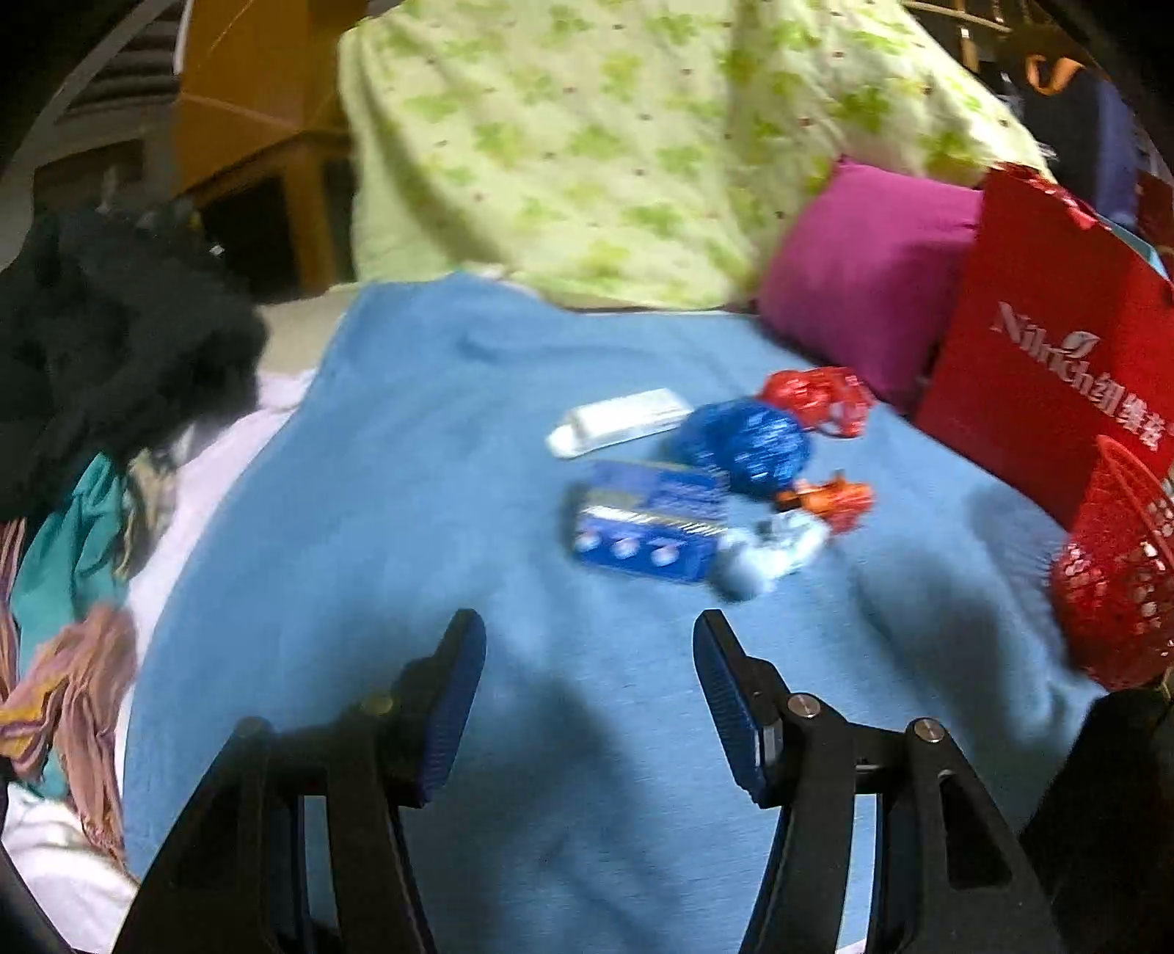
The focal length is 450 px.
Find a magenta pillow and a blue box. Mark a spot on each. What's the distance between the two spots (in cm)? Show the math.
Magenta pillow: at (862, 282), depth ~ 43.7 cm
Blue box: at (642, 518), depth ~ 26.4 cm
Difference across the image ~ 42.3 cm
Depth difference = 43.7 - 26.4 = 17.3 cm
Total distance = sqrt(difference across the image**2 + depth difference**2) = sqrt(42.3**2 + 17.3**2) = 45.7 cm
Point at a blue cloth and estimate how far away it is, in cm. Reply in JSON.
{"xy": [593, 820], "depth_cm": 16.6}
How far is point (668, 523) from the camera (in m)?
0.260
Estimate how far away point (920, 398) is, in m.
0.418
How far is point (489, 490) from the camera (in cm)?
35.0
